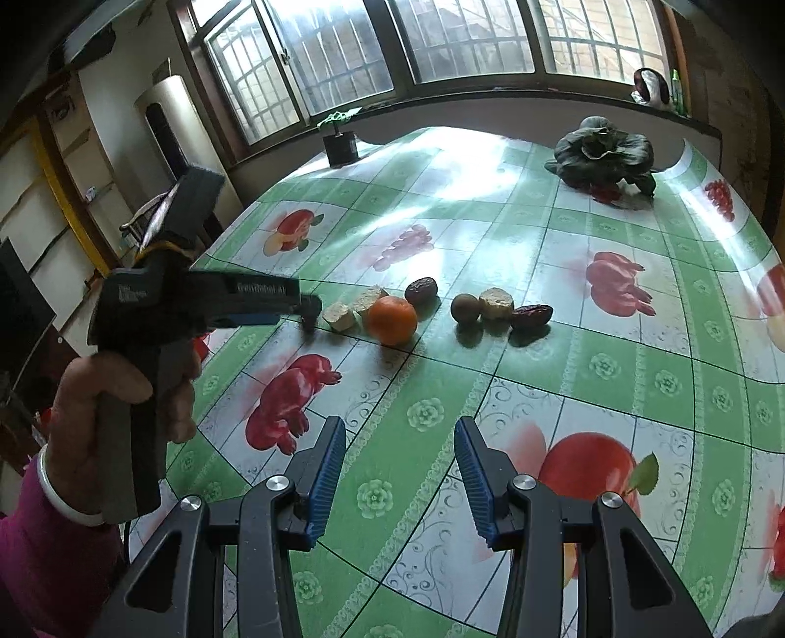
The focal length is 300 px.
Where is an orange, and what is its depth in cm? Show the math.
Location: (391, 322)
Edge pixels: (373, 304), (411, 337)
Size in the image = sqrt((411 - 373)**2 + (337 - 304)**2) = 50 px
Real size ~ 3.5 cm
Depth = focal length * real size / size in the image = 300 * 3.5 / 50 = 21.0 cm
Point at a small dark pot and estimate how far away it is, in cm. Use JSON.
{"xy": [342, 147], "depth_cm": 45.7}
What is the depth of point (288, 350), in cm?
25.3
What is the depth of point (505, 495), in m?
0.071
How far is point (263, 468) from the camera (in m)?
0.181
